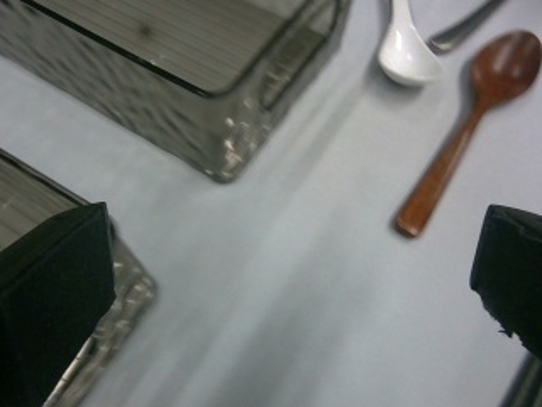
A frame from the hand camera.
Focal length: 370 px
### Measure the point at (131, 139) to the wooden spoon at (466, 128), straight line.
About 214 millimetres, straight-line.

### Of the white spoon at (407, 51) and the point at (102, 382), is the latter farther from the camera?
no

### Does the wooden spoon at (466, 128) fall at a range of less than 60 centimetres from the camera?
yes

